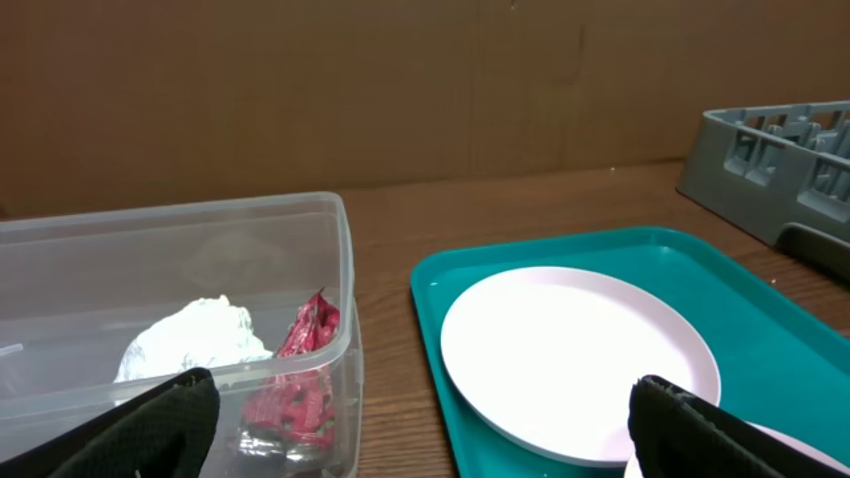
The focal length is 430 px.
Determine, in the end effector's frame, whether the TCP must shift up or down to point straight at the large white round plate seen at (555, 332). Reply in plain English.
You'd move down.
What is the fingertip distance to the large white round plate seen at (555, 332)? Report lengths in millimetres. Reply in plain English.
269 mm from the fingertips.
